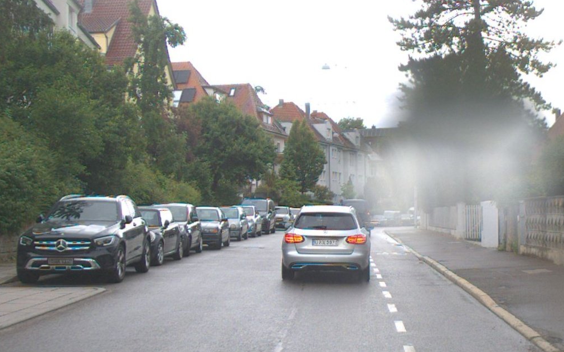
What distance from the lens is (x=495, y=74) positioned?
4305 centimetres

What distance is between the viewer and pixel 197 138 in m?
58.5

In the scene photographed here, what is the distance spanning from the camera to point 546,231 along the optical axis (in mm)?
21101

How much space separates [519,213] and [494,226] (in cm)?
537

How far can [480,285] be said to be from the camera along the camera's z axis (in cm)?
1573

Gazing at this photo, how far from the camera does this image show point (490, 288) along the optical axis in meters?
15.1

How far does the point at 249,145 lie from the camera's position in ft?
209

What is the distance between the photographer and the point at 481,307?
13.4 m

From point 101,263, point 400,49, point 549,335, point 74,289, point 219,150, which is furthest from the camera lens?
point 219,150

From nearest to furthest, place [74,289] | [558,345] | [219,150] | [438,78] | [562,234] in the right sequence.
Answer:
[558,345], [74,289], [562,234], [438,78], [219,150]

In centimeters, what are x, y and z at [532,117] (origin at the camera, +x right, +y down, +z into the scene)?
(1324, -297, 4670)

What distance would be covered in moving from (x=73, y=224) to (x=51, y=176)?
8.39 metres

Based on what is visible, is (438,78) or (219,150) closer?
(438,78)

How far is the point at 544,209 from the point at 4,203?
12.8 m

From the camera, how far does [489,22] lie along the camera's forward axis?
44.4 meters

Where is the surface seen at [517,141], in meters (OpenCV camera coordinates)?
(11.77, -1.68, 44.23)

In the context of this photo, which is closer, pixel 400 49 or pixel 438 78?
pixel 438 78

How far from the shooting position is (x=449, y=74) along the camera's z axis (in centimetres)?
4256

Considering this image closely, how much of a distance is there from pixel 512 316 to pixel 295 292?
5525mm

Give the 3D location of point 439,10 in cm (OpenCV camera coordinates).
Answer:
(847, -846, 4784)

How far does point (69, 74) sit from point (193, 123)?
32.0m

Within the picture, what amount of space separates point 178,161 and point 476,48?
748 inches
